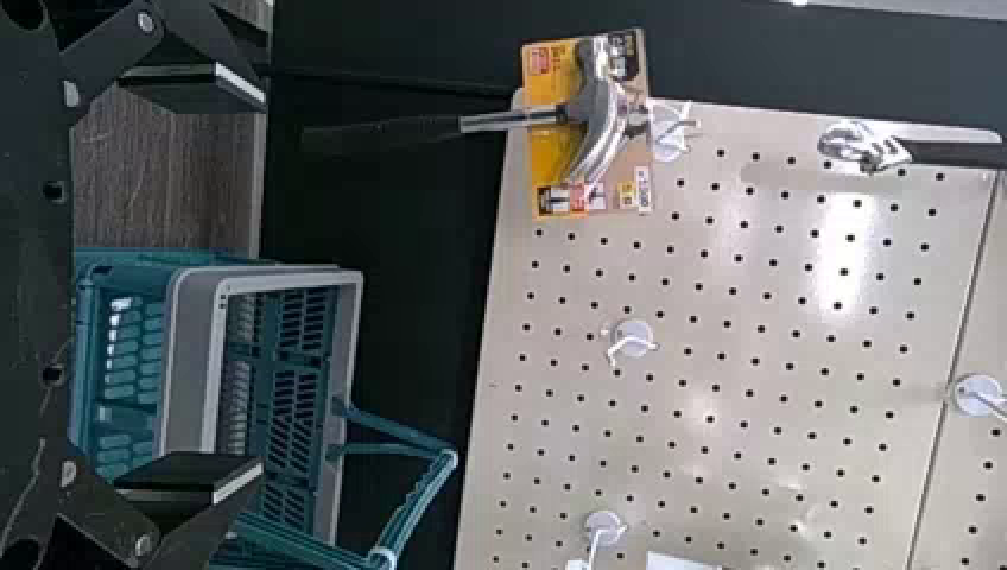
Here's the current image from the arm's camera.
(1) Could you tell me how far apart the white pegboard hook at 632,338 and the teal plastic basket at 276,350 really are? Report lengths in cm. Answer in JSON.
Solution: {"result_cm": 33.0}
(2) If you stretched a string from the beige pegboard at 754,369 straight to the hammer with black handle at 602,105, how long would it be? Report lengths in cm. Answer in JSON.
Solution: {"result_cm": 26.6}
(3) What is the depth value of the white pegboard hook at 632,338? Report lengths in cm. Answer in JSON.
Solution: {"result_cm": 45.6}
